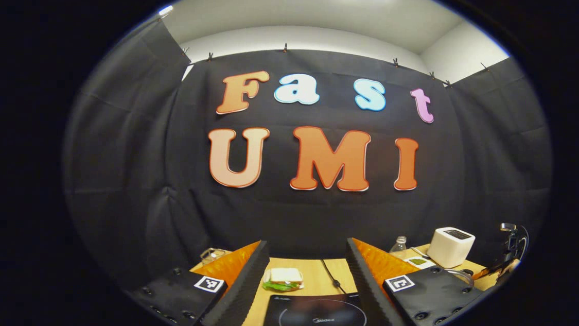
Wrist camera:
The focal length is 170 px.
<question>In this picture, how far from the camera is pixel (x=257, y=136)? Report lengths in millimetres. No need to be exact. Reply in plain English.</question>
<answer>The depth is 739 mm.</answer>
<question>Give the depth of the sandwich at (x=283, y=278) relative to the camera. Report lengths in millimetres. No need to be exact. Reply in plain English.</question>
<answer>It's 399 mm away.</answer>
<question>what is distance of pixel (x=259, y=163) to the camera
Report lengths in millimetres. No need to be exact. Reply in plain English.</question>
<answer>722 mm or so.</answer>
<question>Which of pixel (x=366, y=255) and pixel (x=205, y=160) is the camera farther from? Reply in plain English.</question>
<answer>Looks like pixel (x=205, y=160).</answer>
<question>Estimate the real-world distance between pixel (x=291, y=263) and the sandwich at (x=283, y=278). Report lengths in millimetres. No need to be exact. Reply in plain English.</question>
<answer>Around 165 mm, point to point.</answer>
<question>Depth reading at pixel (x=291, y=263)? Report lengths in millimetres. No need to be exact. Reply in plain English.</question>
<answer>I'd say 554 mm.</answer>
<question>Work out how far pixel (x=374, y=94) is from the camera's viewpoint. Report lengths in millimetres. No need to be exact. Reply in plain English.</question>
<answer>Roughly 723 mm from the viewpoint.</answer>
